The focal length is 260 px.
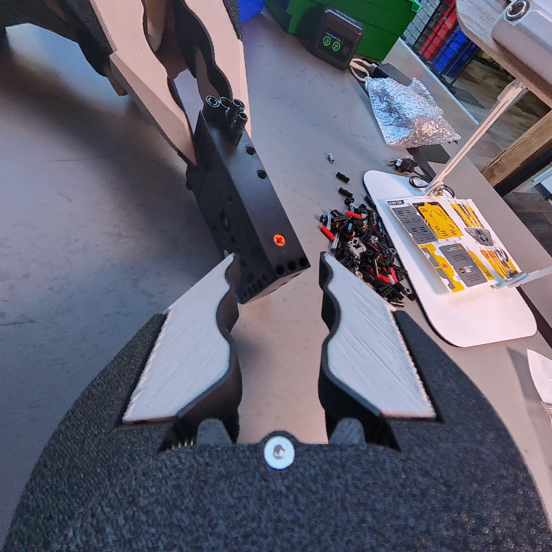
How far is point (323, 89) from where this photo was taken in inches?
16.29

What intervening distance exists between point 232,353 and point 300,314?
0.120m

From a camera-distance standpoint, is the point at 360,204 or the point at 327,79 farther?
the point at 327,79

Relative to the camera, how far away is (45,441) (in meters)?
0.116

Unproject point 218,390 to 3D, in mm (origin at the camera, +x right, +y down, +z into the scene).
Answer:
(-15, 29, 67)

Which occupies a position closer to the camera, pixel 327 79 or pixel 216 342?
pixel 216 342

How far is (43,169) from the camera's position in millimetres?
183

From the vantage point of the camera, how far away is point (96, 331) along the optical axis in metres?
0.145

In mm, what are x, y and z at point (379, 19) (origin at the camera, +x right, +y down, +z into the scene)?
(197, -488, 515)

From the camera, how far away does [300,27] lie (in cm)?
47.8

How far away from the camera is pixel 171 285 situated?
17.2 centimetres

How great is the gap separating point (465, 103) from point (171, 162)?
4764 mm

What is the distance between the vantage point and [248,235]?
147 millimetres

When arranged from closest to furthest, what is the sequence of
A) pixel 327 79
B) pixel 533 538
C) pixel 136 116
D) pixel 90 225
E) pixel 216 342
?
pixel 533 538 → pixel 216 342 → pixel 90 225 → pixel 136 116 → pixel 327 79

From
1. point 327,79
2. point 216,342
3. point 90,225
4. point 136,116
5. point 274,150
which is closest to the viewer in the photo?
point 216,342

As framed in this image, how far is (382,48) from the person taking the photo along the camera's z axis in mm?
576

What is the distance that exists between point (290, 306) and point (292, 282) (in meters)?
0.021

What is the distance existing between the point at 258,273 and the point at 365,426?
100 mm

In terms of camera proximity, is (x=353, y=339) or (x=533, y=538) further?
(x=353, y=339)

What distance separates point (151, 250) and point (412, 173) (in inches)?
14.40

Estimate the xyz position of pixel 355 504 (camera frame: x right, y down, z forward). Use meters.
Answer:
(0.013, 0.039, 0.044)

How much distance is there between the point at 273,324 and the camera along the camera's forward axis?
18.3cm

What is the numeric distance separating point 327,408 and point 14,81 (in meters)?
0.317
